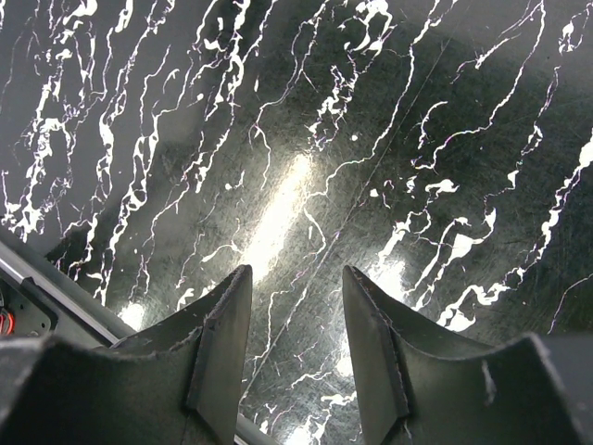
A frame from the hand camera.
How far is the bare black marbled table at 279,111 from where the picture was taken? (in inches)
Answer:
approximately 12.6 in
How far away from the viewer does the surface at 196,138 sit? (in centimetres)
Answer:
approximately 35.0 cm
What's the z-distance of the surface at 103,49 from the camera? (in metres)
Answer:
approximately 0.376 m
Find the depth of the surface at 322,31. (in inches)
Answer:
approximately 11.9 in
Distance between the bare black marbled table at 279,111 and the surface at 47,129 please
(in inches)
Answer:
approximately 11.3 in
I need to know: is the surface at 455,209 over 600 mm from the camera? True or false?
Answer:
false
